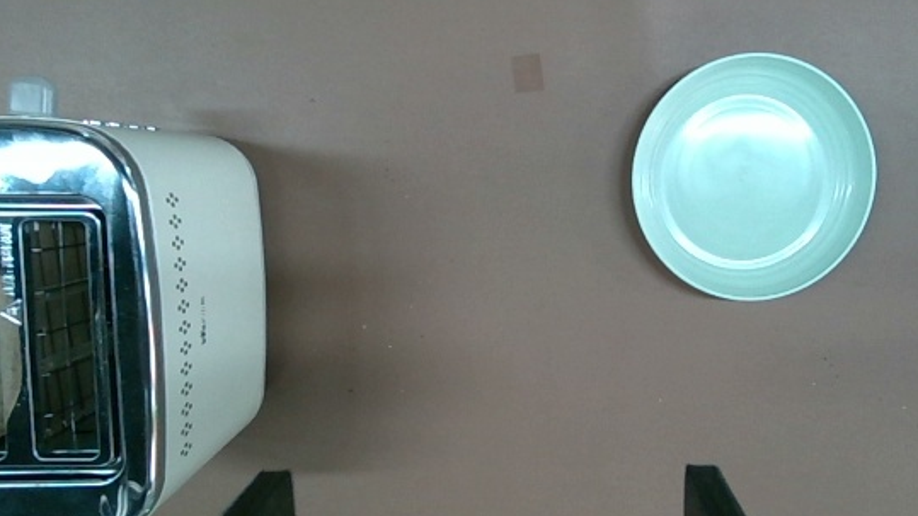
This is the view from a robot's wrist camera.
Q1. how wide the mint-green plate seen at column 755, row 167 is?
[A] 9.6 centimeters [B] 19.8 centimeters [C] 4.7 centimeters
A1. B

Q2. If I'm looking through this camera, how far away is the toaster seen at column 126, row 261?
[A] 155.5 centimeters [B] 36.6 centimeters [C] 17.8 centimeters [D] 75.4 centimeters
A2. B

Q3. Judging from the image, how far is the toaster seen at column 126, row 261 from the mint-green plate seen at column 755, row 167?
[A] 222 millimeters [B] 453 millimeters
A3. B

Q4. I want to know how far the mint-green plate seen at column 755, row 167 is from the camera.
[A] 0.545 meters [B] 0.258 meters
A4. A

